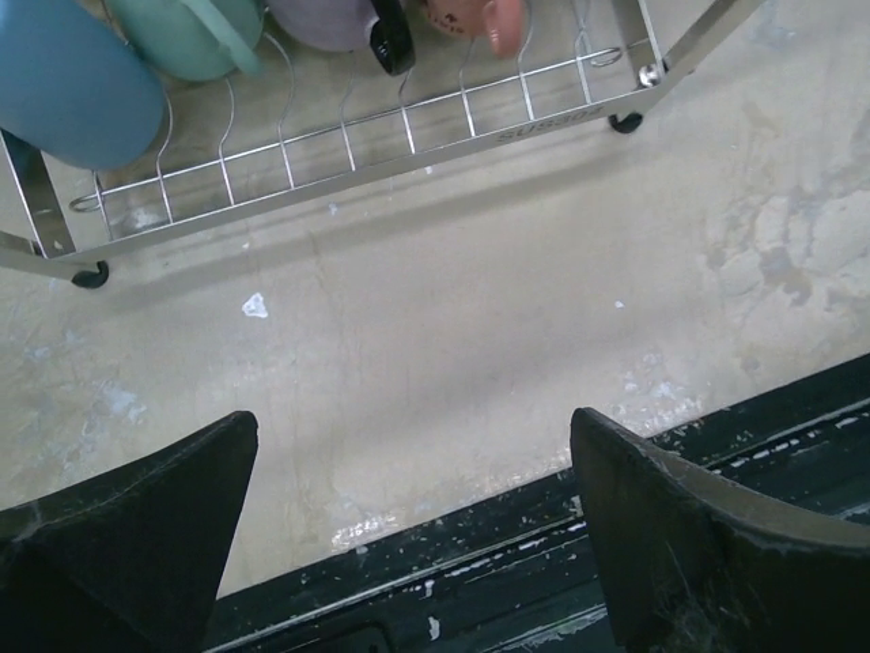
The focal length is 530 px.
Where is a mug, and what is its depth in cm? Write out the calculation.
Pixel: (195, 40)
Endpoints: (129, 40), (257, 40)
Size in the image = 257 - 129 = 128 px
Physical size ≈ 6.8 cm
Depth = focal length · physical size / size in the image = 530 · 6.8 / 128 = 28.2 cm
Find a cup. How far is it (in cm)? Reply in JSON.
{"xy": [494, 19], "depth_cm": 28.1}
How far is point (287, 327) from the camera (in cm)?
36.2
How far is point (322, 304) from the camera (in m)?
0.363
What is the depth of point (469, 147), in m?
0.312
